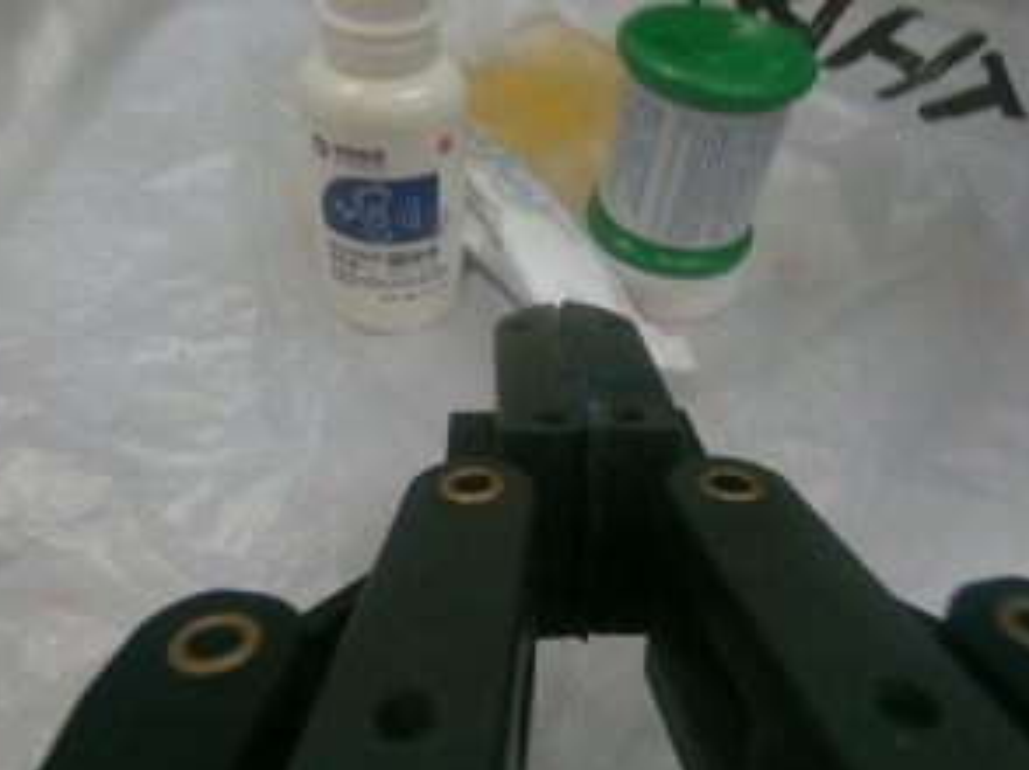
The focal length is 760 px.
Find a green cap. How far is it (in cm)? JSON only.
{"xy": [726, 61], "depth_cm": 15.0}
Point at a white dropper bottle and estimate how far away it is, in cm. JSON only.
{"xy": [379, 85], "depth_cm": 13.6}
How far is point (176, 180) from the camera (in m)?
0.19
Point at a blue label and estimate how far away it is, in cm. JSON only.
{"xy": [376, 211], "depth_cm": 14.9}
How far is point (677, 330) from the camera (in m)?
0.17
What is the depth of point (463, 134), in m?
0.15
